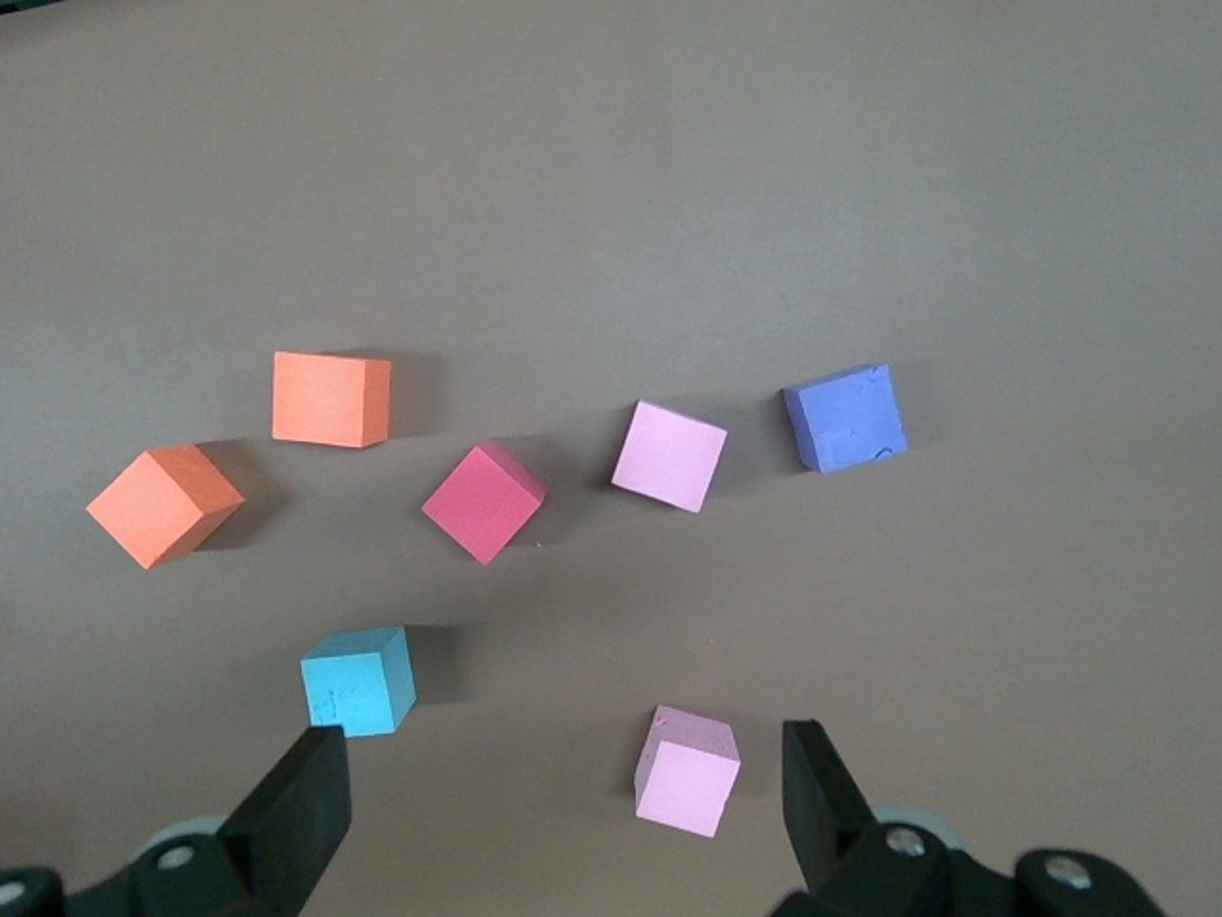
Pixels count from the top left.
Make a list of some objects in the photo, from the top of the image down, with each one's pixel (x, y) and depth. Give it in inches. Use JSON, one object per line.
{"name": "orange cube", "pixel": [329, 400], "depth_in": 19.6}
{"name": "blue cube", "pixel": [850, 417], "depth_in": 19.2}
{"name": "pink cube", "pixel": [669, 457], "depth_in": 19.6}
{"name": "pink cube", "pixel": [489, 495], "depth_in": 19.8}
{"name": "orange cube", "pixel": [168, 501], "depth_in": 20.0}
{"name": "blue cube", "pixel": [361, 682], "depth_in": 20.5}
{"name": "pink cube", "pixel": [688, 767], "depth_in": 20.5}

